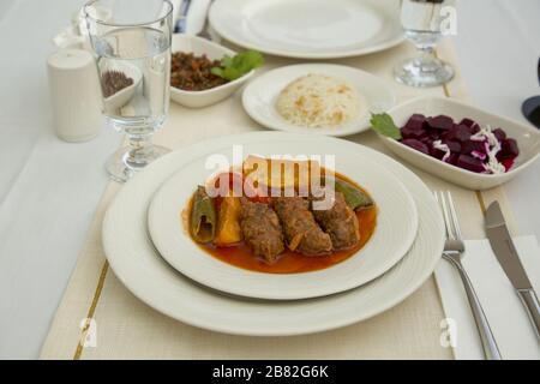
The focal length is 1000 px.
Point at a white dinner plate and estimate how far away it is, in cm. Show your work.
Position in the image: (257, 312)
Opposite edges: (106, 250), (435, 264)
Apparent size = sqrt((435 - 106)^2 + (264 - 250)^2) = 329 px
True size: about 27.6 cm
Distance = focal length * true size / apparent size = 1000 * 27.6 / 329 = 83.9 cm
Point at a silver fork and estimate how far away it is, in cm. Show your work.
Position in the image: (455, 259)
Opposite edges: (439, 192), (492, 359)
Apparent size = sqrt((492 - 439)^2 + (359 - 192)^2) = 175 px
True size: about 16.0 cm
Distance = focal length * true size / apparent size = 1000 * 16.0 / 175 = 91.4 cm
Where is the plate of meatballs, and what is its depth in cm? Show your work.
Position in the image: (282, 222)
Opposite edges: (148, 220), (417, 222)
Apparent size = sqrt((417 - 148)^2 + (222 - 220)^2) = 269 px
True size: about 24.2 cm
Distance = focal length * true size / apparent size = 1000 * 24.2 / 269 = 90.0 cm
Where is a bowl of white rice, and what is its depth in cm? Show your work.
Position in the image: (317, 99)
Opposite edges: (243, 100), (394, 99)
Apparent size = sqrt((394 - 243)^2 + (100 - 99)^2) = 151 px
True size: about 17.5 cm
Distance = focal length * true size / apparent size = 1000 * 17.5 / 151 = 115.9 cm
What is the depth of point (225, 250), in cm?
88.9
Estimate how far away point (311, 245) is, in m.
0.87
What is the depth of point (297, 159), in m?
1.00
